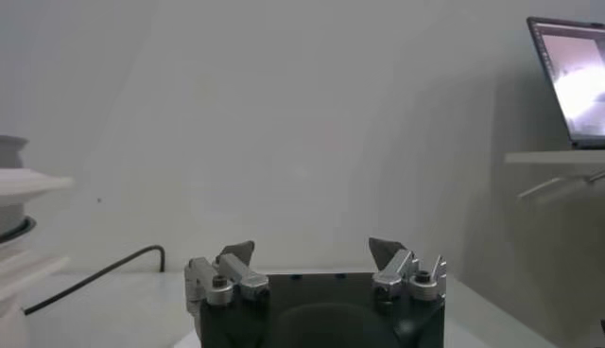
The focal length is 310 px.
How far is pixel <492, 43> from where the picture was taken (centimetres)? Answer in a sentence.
It's about 60.0 centimetres away.

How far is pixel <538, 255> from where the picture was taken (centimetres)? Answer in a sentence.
It's about 62.6 centimetres away.

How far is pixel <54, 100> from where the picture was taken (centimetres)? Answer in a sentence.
It's about 53.0 centimetres away.

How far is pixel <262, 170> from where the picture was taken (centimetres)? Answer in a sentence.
It's about 56.9 centimetres away.

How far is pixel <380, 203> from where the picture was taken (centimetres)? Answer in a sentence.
It's about 59.3 centimetres away.

